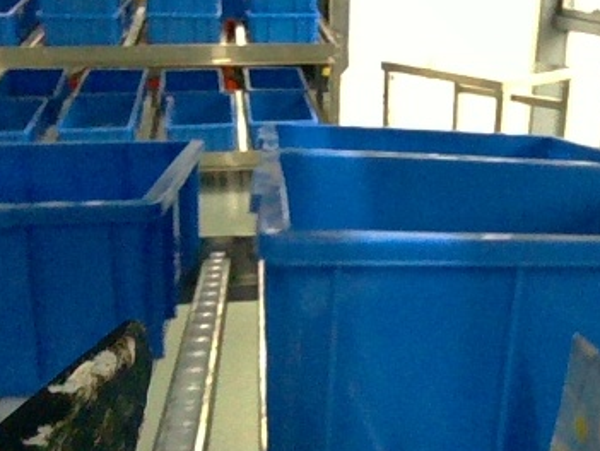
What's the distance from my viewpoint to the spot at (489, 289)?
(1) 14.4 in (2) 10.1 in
1
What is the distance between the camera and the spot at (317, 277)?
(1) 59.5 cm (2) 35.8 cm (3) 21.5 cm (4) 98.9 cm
2
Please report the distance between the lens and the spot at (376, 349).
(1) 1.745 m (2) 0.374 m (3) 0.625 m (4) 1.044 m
2
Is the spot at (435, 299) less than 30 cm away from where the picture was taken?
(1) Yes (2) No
2
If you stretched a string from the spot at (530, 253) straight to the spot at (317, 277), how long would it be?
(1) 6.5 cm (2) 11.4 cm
2
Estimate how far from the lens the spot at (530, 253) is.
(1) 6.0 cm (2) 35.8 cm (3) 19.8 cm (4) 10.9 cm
2
